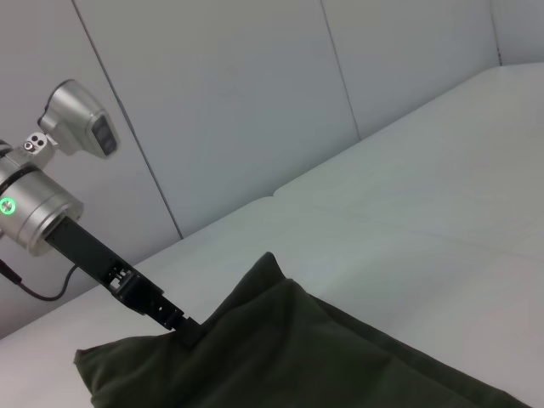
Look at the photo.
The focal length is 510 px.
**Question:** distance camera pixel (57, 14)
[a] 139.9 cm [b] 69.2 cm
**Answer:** b

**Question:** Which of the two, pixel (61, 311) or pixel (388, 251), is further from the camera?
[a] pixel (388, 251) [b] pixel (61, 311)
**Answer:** b

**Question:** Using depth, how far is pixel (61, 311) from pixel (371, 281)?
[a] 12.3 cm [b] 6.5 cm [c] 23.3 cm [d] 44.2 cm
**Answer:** d

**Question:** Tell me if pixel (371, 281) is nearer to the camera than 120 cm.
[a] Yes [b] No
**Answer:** a

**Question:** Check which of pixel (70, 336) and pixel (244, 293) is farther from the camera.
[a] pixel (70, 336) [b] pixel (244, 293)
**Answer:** a

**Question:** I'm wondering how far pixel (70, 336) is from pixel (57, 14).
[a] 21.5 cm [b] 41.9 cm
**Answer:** b

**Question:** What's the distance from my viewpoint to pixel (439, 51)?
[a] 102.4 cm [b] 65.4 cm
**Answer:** a

